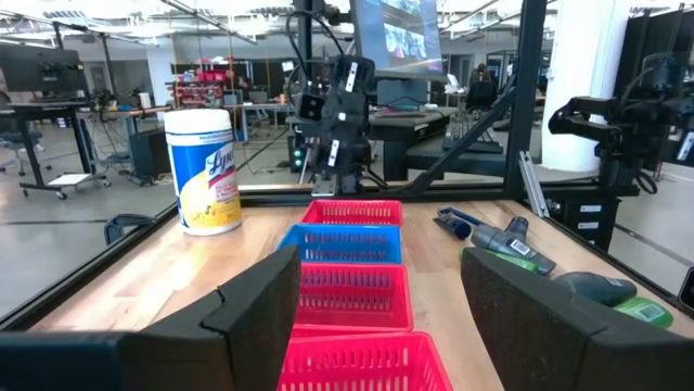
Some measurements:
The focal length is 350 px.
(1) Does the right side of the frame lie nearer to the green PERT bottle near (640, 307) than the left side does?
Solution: yes
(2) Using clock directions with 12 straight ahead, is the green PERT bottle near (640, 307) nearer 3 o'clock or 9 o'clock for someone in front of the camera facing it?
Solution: 9 o'clock
